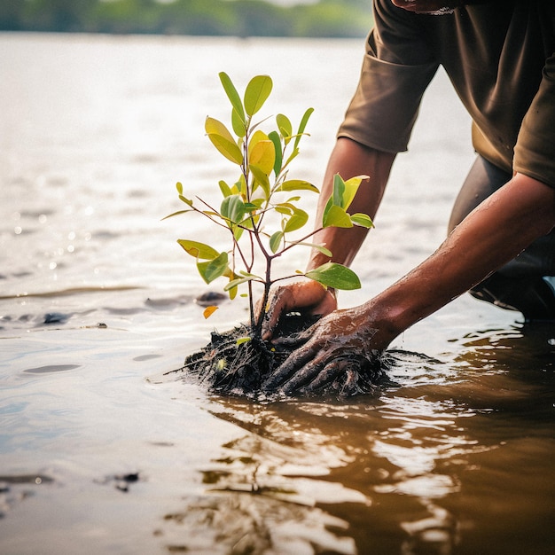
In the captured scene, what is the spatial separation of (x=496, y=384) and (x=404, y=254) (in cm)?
200

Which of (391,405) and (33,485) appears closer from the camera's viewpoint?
(33,485)

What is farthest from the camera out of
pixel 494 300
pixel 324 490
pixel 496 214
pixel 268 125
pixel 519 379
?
pixel 268 125

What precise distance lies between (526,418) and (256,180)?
1.09m

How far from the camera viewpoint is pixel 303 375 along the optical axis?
2.28 m

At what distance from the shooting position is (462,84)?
2902mm

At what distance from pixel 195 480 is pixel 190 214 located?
4168 mm

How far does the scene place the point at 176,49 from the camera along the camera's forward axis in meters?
73.1

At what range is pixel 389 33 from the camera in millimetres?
2793

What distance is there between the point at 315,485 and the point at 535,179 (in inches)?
44.6

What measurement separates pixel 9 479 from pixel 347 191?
3.98 feet

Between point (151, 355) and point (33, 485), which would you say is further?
point (151, 355)

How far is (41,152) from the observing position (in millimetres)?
8539

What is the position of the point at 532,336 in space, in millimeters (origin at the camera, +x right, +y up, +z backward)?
(1080, -250, -3092)

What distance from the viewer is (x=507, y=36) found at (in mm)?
2531

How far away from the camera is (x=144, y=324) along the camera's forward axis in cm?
310

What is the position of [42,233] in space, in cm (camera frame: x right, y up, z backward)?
(-150, 28, -467)

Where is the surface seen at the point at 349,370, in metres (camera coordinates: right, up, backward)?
(0.23, -0.29, -2.29)

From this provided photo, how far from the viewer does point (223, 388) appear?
91.6 inches

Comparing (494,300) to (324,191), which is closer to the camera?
(324,191)

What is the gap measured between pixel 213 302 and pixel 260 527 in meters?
1.97

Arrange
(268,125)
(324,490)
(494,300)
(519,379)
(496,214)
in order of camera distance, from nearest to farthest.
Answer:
(324,490)
(496,214)
(519,379)
(494,300)
(268,125)

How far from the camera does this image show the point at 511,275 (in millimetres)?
3305
